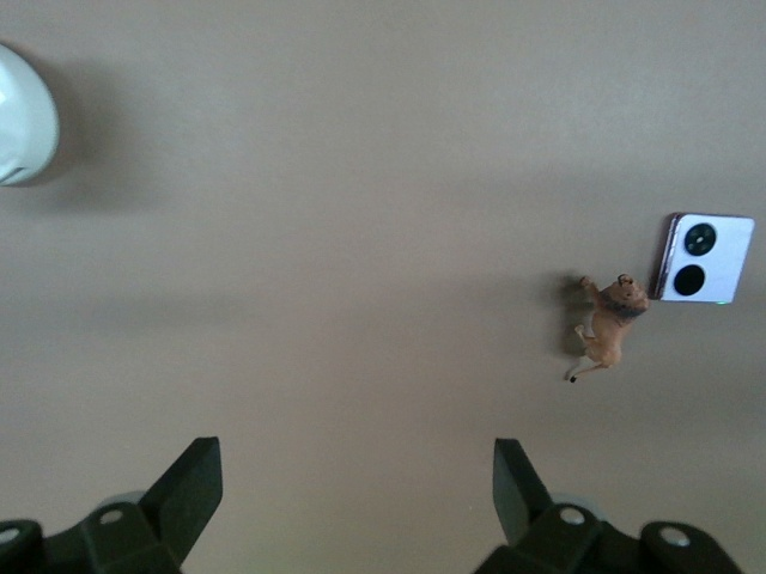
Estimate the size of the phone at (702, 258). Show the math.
Physical span ≈ 8.2 cm
Endpoints: (692, 300), (713, 215)
Span in pixels = √((713 − 692)² + (300 − 215)²) = 88 px
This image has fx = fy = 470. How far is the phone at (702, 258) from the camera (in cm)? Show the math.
Distance = focal length × physical span ÷ span in pixels = 470 × 8.2 ÷ 88 = 43.8 cm
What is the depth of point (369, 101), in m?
0.398
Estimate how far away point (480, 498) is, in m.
0.527
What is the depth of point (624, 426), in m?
0.508
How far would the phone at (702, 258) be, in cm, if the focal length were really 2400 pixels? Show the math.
Distance = focal length × physical span ÷ span in pixels = 2400 × 8.2 ÷ 88 = 223.6 cm
